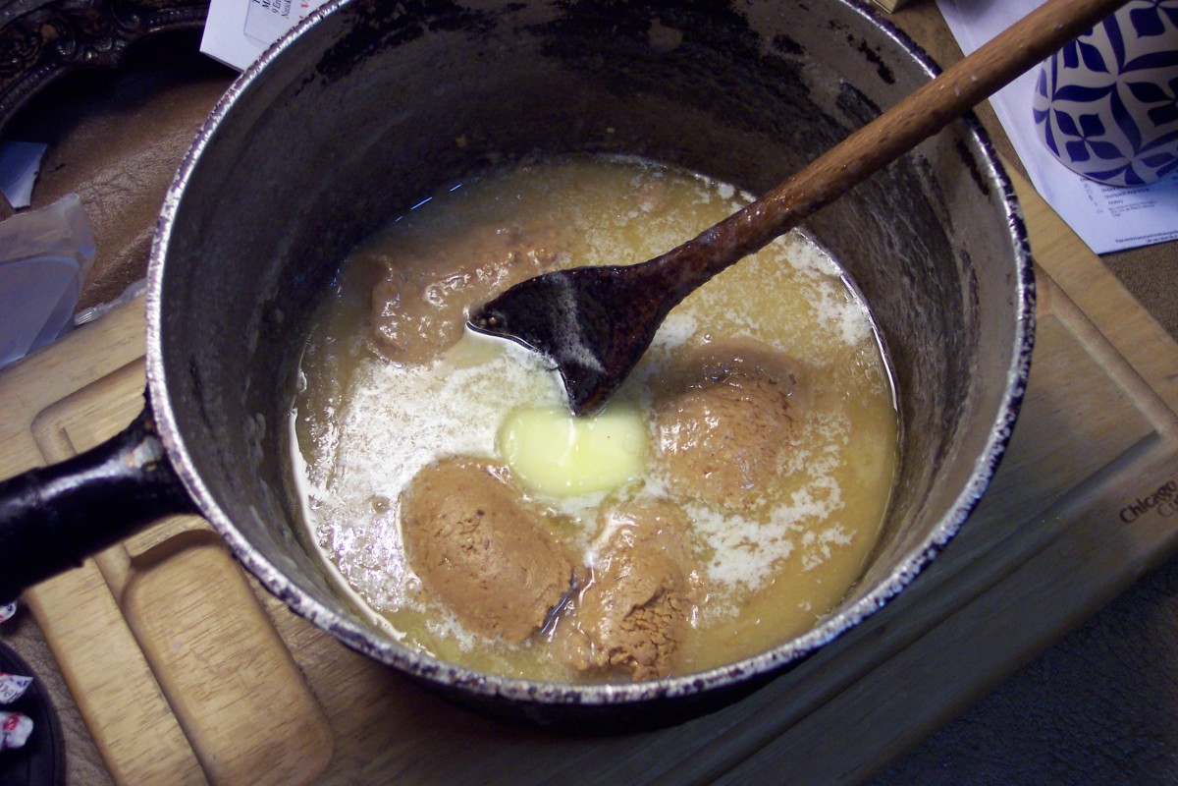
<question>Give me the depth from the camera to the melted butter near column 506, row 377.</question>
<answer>Around 374 mm</answer>
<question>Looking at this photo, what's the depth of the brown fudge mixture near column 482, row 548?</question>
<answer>Around 332 mm</answer>
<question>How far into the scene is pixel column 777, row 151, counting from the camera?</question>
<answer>Around 392 mm</answer>
